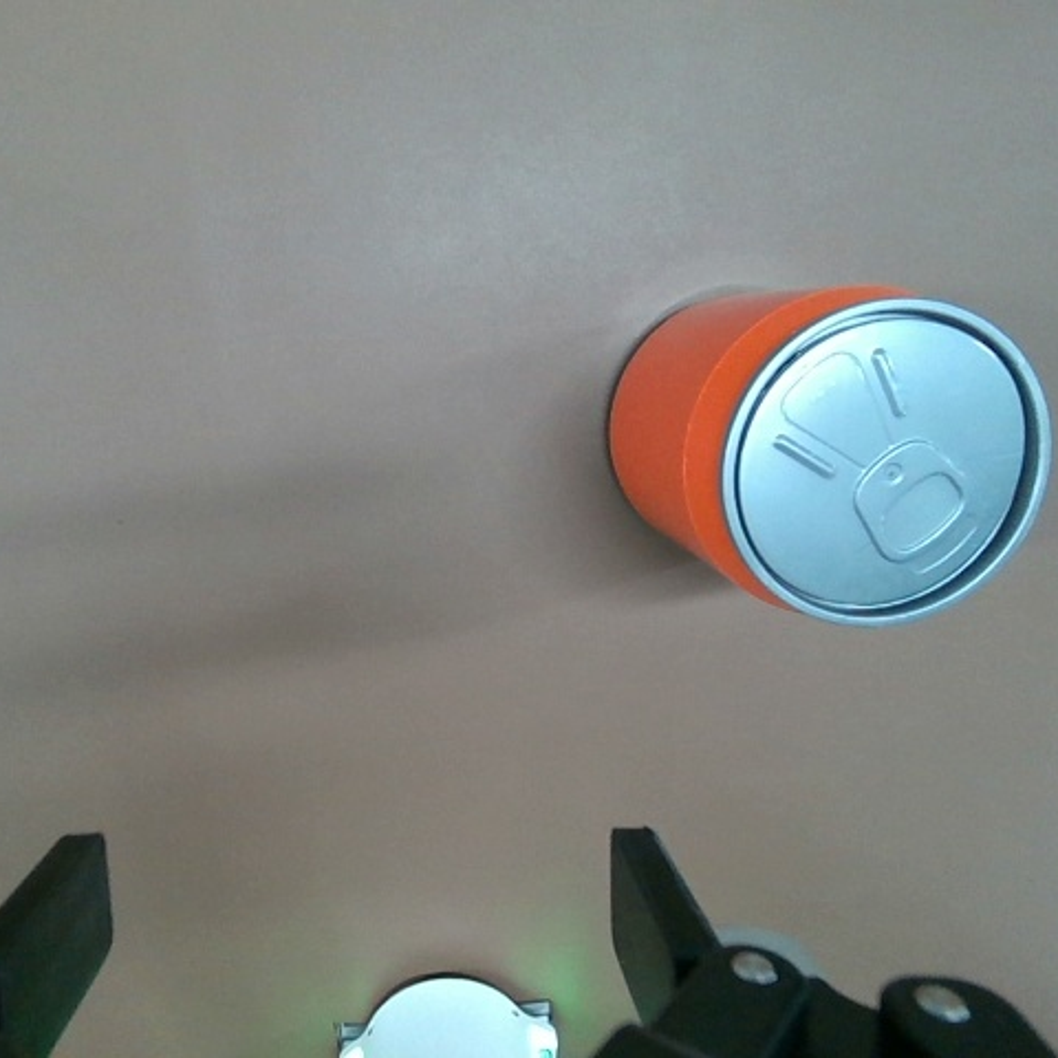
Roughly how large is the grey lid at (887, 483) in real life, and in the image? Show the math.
Physical size ~ 16.4 cm
Edges: (887, 300), (887, 622)
Size in the image = 622 - 300 = 322 px
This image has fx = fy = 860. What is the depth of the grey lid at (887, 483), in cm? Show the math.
Depth = focal length * physical size / size in the image = 860 * 16.4 / 322 = 43.8 cm
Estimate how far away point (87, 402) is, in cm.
60.2
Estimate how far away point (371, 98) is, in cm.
55.9
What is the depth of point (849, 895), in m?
0.708
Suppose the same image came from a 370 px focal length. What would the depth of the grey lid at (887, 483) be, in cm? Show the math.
Depth = focal length * physical size / size in the image = 370 * 16.4 / 322 = 18.8 cm
